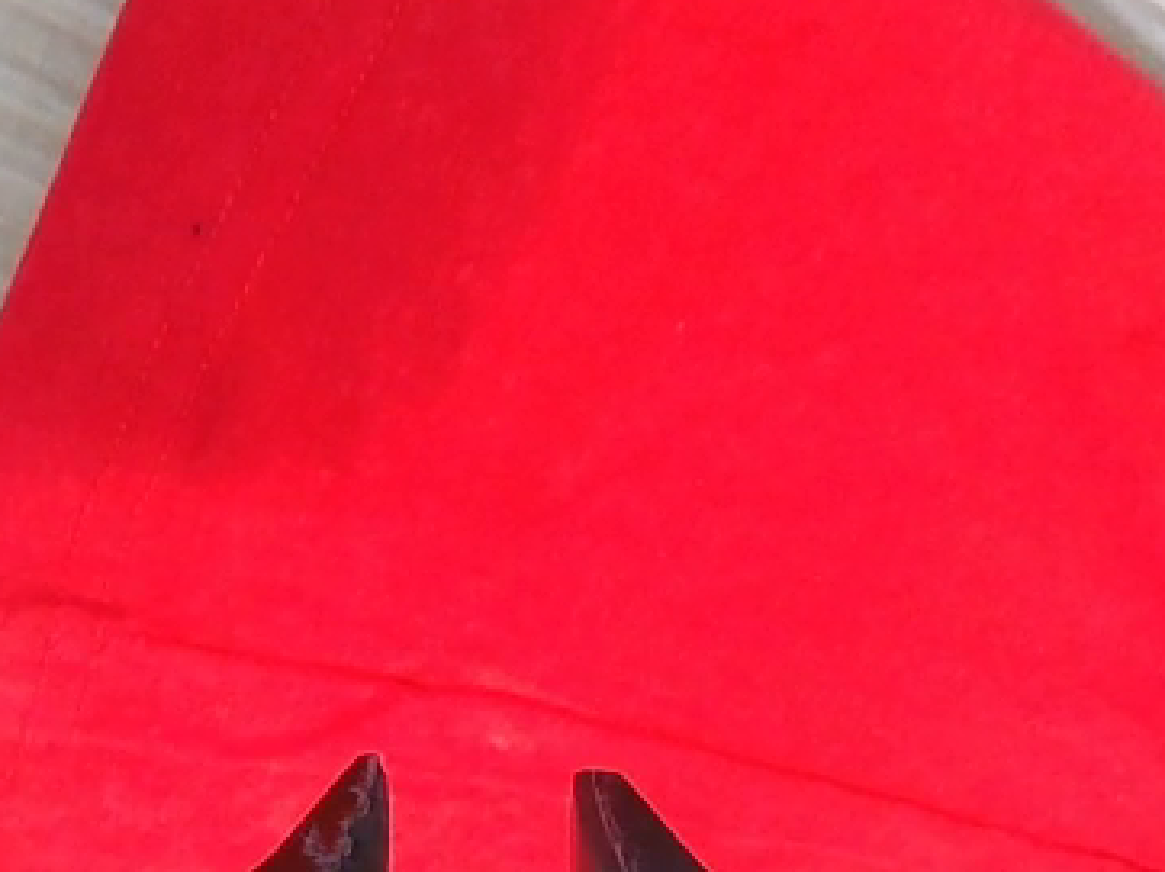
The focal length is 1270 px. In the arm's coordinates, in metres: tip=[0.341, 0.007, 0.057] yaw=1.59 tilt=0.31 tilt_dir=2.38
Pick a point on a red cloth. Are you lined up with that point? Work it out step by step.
Red cloth: pixel (609, 313)
Spot straight below the gripper: (423, 574)
Offset right in the picture: about 0.026 m
Offset up in the picture: about 0.039 m
Picture right, in the arm's axes = (cos(yaw), sin(yaw)) = (cos(1.59), sin(1.59)) = (-0.019, 1.000)
Picture up, in the arm's axes = (-sin(yaw), cos(yaw)) = (-1.000, -0.019)
Move = offset right * picture right + offset up * picture up = 0.026 * (-0.019, 1.000) + 0.039 * (-1.000, -0.019) = (-0.039, 0.025) m
Goal = tip + move = (0.341, 0.007) + (-0.039, 0.025) = (0.302, 0.032) m
Length of the move = sqrt((-0.039)^2 + 0.025^2) = 0.046 m
Lined up (within 0.02 m)? 0.046 >= 0.02, so no
